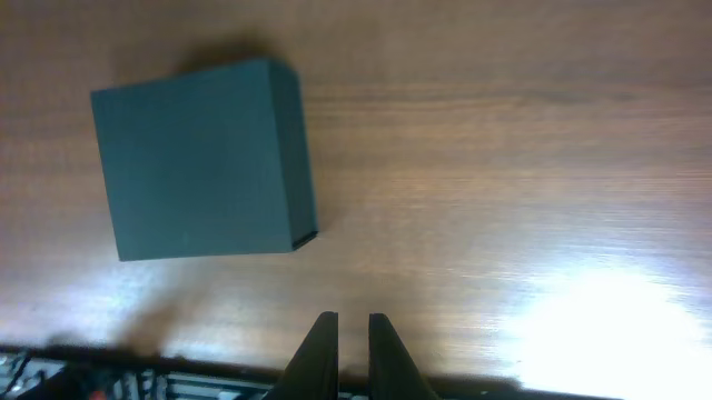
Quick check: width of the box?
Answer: 0.216 meters
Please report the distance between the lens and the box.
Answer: 0.350 meters
